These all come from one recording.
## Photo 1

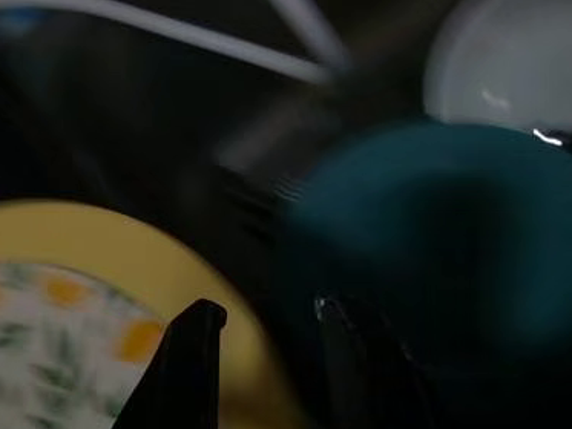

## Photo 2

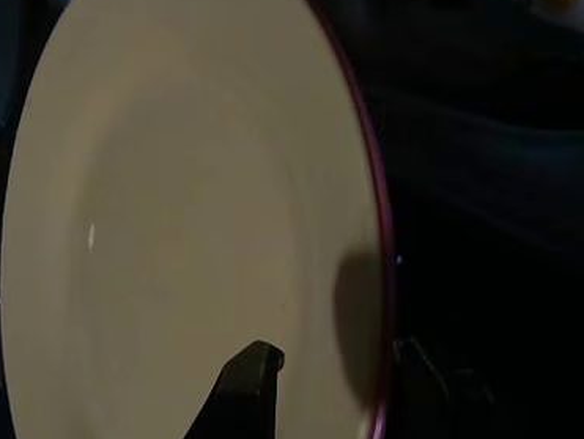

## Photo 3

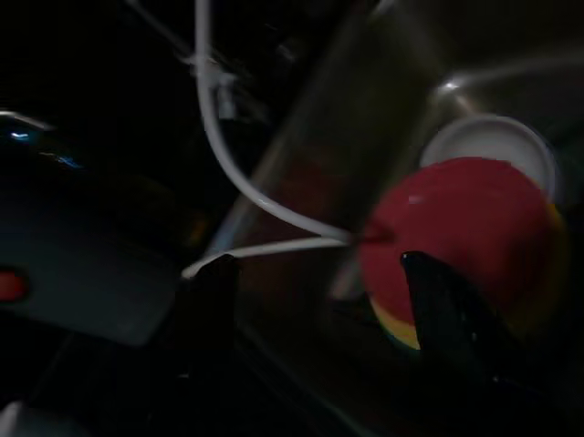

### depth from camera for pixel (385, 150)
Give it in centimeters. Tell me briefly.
58.6 cm from the camera.

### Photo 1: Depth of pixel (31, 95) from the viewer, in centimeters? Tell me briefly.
About 32.4 cm from the camera.

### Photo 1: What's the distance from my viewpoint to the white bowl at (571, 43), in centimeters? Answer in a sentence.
I'd estimate 44.4 cm.

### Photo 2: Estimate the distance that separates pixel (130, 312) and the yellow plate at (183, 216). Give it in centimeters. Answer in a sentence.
I'd say 4.2 cm.

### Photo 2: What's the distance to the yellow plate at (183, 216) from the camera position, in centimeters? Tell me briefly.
Close to 19.1 cm.

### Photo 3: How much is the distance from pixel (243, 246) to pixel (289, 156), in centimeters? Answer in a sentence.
I get 13.7 cm.

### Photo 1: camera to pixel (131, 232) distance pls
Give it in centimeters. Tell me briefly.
Approximately 18.4 cm.

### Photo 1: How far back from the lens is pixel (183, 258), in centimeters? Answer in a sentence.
I'd estimate 17.5 cm.

